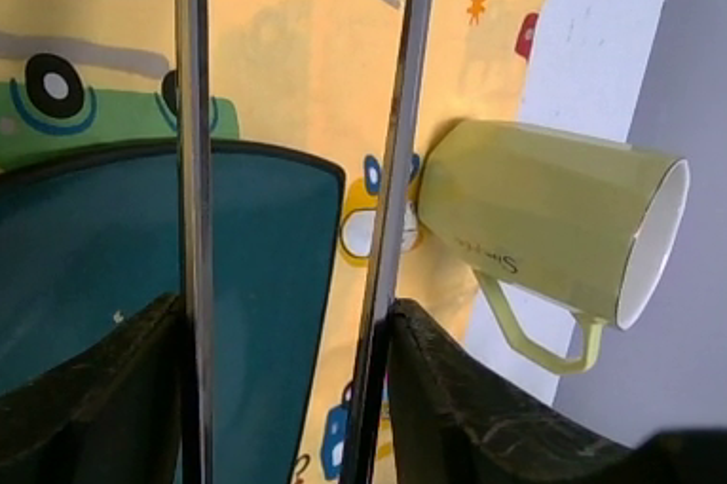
<question>Along the image's horizontal axis, which side of the jaws does the pale green mug fall on?</question>
<answer>right</answer>
<question>Would moving the gripper ahead by 80 mm carry its fingertips past the pale green mug? (Y/N)</question>
<answer>N</answer>
